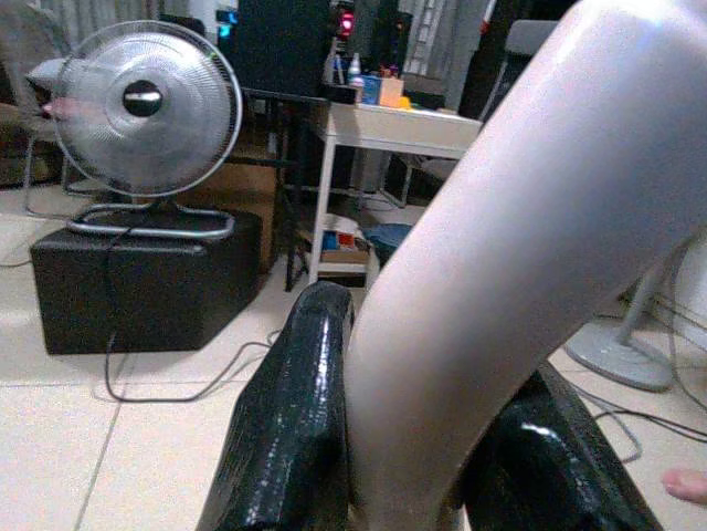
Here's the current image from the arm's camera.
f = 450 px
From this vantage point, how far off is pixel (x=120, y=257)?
Approximately 0.971m
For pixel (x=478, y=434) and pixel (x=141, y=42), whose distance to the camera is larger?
Pixel (x=141, y=42)
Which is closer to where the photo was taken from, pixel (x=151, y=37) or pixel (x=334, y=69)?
Pixel (x=151, y=37)
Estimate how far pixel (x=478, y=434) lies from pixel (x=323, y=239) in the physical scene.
Approximately 1.420m
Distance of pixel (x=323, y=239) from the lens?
Approximately 1.472m
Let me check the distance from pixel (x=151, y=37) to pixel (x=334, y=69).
Approximately 0.544m
